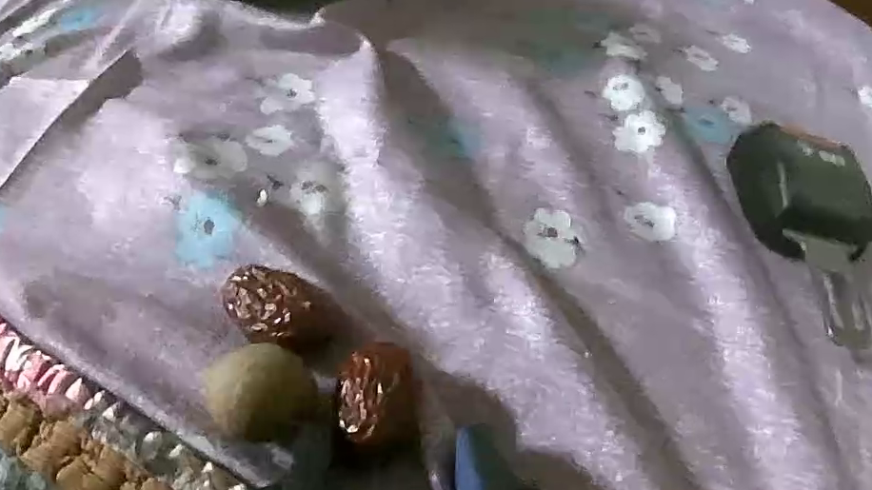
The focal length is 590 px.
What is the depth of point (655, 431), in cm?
13.0
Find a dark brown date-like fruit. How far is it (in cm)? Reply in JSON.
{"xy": [275, 306], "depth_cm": 13.4}
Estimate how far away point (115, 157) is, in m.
0.181
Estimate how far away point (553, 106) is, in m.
0.202
